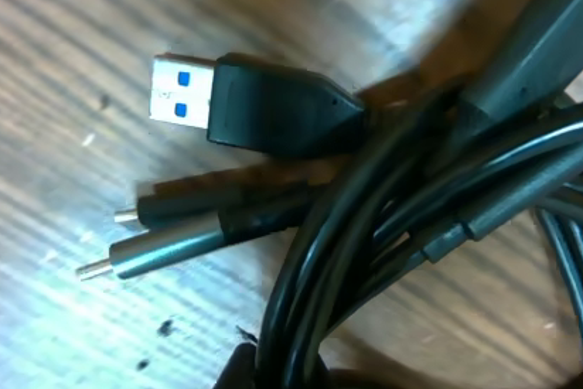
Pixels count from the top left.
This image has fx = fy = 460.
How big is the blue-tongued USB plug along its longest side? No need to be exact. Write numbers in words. Four centimetres.
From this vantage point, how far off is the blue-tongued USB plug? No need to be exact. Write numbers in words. Nine centimetres.
